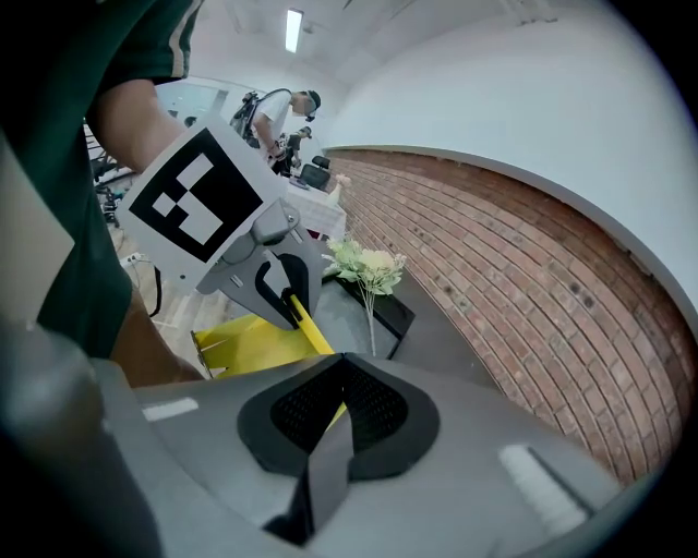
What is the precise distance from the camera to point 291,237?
0.144 m

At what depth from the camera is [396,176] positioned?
119.9 centimetres

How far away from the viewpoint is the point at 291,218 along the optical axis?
0.125 meters

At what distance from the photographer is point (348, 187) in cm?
191.4

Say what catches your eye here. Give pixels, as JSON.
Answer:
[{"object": "brick wall", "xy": [524, 274]}]

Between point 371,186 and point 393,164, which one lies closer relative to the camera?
point 393,164

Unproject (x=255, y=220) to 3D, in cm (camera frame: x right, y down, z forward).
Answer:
(-5.8, -3.4, 9.3)

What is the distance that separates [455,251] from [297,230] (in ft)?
2.733

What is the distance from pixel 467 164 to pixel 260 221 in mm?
1093

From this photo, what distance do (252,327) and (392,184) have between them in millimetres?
1382

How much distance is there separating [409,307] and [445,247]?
422 millimetres

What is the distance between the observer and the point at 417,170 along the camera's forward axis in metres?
1.014

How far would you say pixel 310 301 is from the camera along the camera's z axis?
7.16 inches

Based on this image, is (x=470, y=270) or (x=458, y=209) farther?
(x=458, y=209)

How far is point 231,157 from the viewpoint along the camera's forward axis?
63 millimetres

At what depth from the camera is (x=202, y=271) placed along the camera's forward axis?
0.078 m

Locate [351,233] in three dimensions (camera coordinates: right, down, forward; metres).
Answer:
(0.038, -0.404, 1.613)
